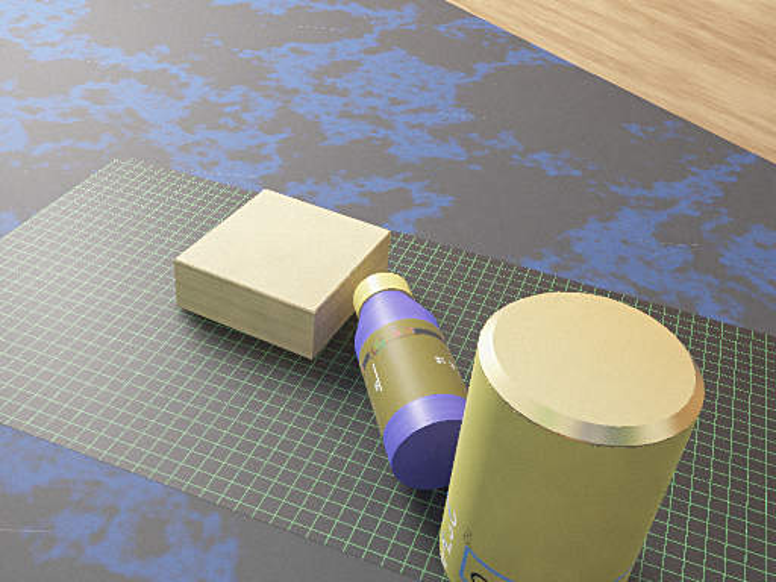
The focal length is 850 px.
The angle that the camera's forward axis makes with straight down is 53°.
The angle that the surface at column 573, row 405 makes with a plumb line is 90°.
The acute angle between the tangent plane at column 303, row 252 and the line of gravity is 90°.
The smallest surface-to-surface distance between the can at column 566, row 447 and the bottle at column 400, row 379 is 4 mm.
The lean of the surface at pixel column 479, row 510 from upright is 0°.
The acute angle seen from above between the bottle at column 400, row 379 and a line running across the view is 77°.
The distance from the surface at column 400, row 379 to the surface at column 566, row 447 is 120 mm.
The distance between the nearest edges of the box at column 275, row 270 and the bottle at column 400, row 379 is 5 mm.
